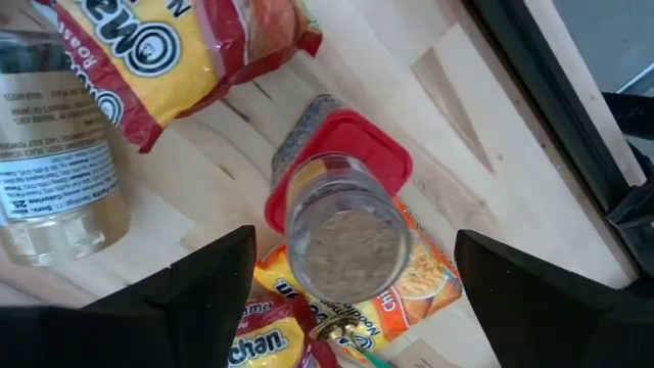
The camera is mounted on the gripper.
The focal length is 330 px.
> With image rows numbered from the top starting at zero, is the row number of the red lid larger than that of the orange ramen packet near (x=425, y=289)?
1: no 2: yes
1: no
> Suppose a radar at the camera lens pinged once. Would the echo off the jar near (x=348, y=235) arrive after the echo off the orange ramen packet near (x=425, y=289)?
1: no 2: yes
1: no
